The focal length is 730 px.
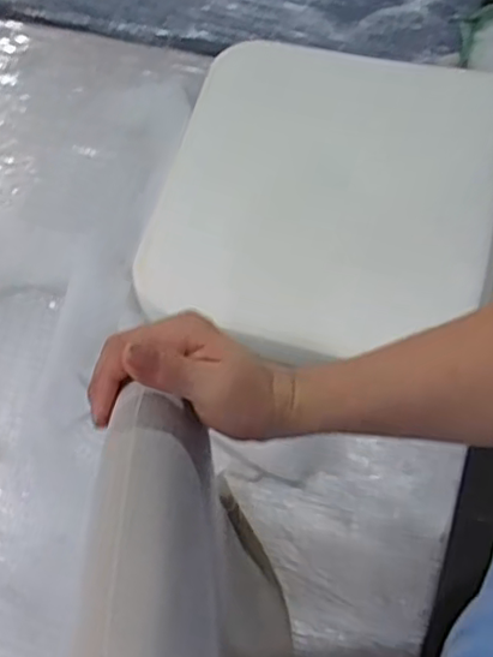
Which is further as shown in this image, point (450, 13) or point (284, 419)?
point (450, 13)

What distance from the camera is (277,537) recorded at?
0.800 metres

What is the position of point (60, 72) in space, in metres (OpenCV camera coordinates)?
(-0.294, -0.403, 1.126)

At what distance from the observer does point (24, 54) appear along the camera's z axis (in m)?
1.144

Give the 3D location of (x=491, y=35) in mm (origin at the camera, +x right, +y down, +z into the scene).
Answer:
(350, -425, 1115)

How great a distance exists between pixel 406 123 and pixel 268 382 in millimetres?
677

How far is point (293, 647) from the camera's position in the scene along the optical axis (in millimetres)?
748

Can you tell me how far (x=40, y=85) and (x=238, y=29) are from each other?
1.054ft

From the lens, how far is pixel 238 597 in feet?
2.486

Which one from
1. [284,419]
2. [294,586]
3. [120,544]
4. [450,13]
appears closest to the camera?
[120,544]

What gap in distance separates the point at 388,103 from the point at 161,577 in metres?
0.779

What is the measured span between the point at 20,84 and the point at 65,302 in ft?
1.372

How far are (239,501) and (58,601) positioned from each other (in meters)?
0.225

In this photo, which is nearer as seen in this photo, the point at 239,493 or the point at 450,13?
the point at 239,493

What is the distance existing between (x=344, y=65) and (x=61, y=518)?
695 mm

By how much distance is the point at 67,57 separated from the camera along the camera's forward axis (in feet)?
3.765

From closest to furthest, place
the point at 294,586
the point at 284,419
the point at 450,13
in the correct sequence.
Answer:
the point at 284,419, the point at 294,586, the point at 450,13

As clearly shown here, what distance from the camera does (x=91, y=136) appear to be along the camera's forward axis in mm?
1079

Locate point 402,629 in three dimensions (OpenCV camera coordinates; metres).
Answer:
(0.154, 0.303, 0.763)

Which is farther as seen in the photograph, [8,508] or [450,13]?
[450,13]

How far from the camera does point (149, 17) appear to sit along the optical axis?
116.8 centimetres

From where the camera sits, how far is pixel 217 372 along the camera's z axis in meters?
0.446

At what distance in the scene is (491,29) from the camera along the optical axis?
1.114 m
